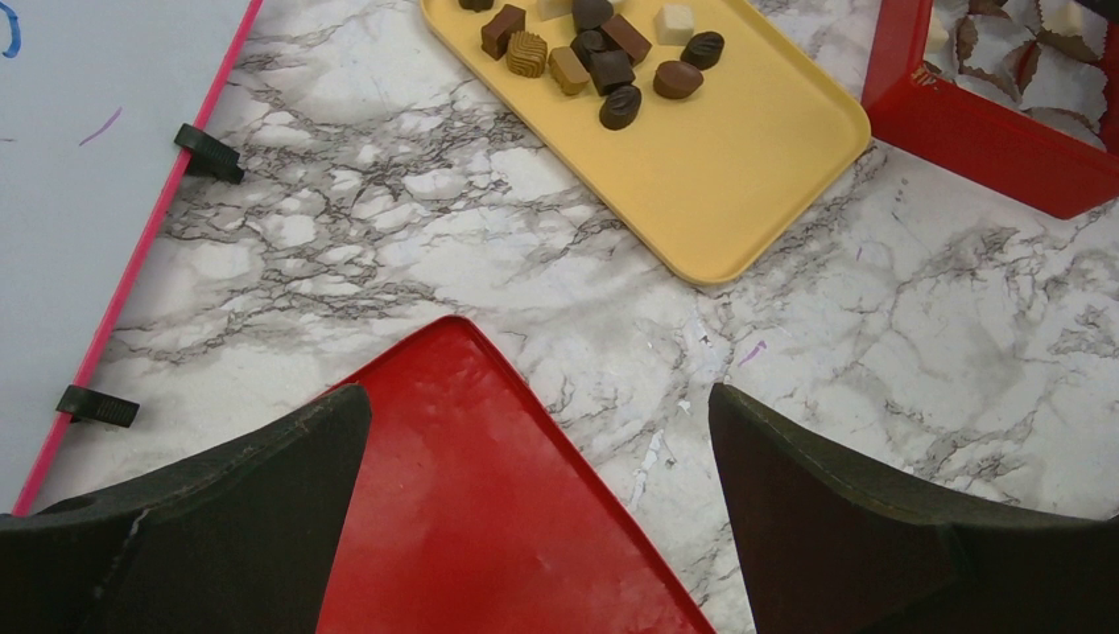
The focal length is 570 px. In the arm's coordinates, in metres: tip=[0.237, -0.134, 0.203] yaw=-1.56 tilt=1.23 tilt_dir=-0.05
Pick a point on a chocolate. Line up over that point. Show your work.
Chocolate: at (623, 102)
Where the gripper would land: (495, 471)
Offset right in the picture ≈ 0.079 m
Offset up in the picture ≈ 0.248 m
Picture right, in the arm's axes = (cos(yaw), sin(yaw)) = (cos(-1.56), sin(-1.56)) = (0.011, -1.000)
Picture up, in the arm's axes = (-sin(yaw), cos(yaw)) = (1.000, 0.011)
Move = offset right × picture right + offset up × picture up = 0.079 × (0.011, -1.000) + 0.248 × (1.000, 0.011) = (0.249, -0.076) m
Target = tip + move = (0.237, -0.134) + (0.249, -0.076) = (0.486, -0.210) m
Distance to move = √(0.249² + (-0.076)²) = 0.260 m
Lined up before moving (within 0.02 m)? 0.260 ≥ 0.02, so no
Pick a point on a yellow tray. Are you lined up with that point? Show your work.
Yellow tray: at (709, 175)
Where the gripper would land: (495, 471)
Offset right in the picture ≈ 0.145 m
Offset up in the picture ≈ 0.207 m
Picture right, in the arm's axes = (cos(yaw), sin(yaw)) = (cos(-1.56), sin(-1.56)) = (0.011, -1.000)
Picture up, in the arm's axes = (-sin(yaw), cos(yaw)) = (1.000, 0.011)
Move = offset right × picture right + offset up × picture up = 0.145 × (0.011, -1.000) + 0.207 × (1.000, 0.011) = (0.209, -0.143) m
Target = tip + move = (0.237, -0.134) + (0.209, -0.143) = (0.446, -0.277) m
Distance to move = √(0.209² + (-0.143)²) = 0.253 m
Lined up (within 0.02 m)? 0.253 ≥ 0.02, so no
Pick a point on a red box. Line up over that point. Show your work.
Red box: at (981, 139)
Where the gripper would land: (495, 471)
Offset right in the picture ≈ 0.349 m
Offset up in the picture ≈ 0.237 m
Picture right, in the arm's axes = (cos(yaw), sin(yaw)) = (cos(-1.56), sin(-1.56)) = (0.011, -1.000)
Picture up, in the arm's axes = (-sin(yaw), cos(yaw)) = (1.000, 0.011)
Move = offset right × picture right + offset up × picture up = 0.349 × (0.011, -1.000) + 0.237 × (1.000, 0.011) = (0.241, -0.346) m
Target = tip + move = (0.237, -0.134) + (0.241, -0.346) = (0.478, -0.480) m
Distance to move = √(0.241² + (-0.346)²) = 0.422 m
Lined up before moving (within 0.02 m)? 0.422 ≥ 0.02, so no
